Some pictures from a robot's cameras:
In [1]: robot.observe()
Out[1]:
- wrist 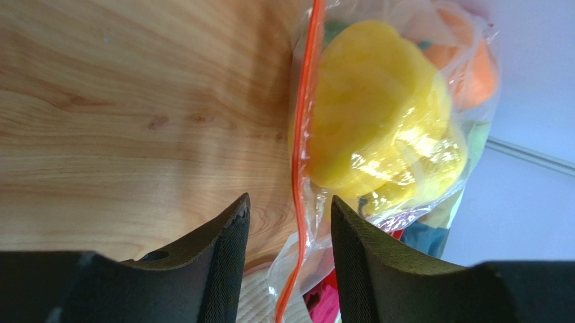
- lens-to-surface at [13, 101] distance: 3.2 inches.
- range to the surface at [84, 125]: 3.9 inches.
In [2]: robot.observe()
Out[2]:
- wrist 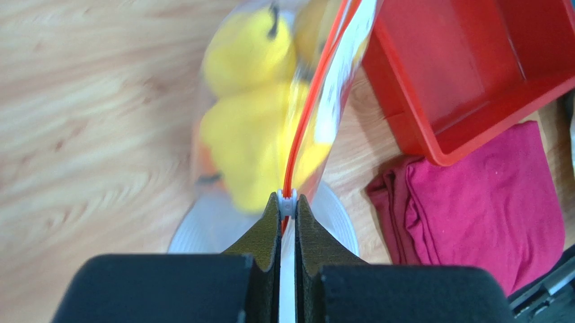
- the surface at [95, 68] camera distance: 12.0 inches.
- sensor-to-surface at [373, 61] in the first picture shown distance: 5.8 inches.
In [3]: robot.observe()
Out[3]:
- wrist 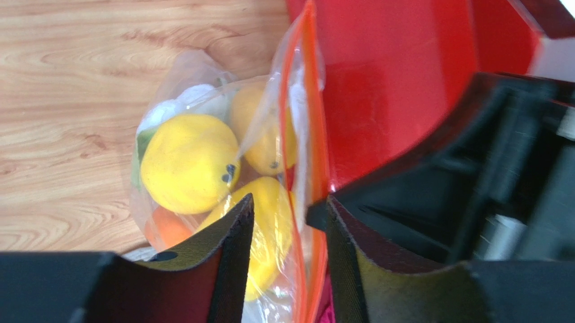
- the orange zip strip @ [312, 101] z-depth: 6.9 inches.
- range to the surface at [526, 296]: 1.2 inches.
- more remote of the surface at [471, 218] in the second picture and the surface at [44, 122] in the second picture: The surface at [471, 218] in the second picture.
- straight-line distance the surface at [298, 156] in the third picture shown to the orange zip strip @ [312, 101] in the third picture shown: 1.4 inches.
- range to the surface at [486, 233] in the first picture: 34.6 inches.
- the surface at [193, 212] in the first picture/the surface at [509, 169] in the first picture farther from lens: The surface at [509, 169] in the first picture.
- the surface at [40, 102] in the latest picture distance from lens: 12.0 inches.
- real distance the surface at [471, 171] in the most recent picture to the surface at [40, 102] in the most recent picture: 15.5 inches.
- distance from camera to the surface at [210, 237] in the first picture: 3.6 inches.
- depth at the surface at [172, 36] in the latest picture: 12.9 inches.
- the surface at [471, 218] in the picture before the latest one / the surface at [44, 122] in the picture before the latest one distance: 20.4 inches.
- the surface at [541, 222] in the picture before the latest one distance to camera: 16.6 inches.
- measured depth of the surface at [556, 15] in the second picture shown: 15.4 inches.
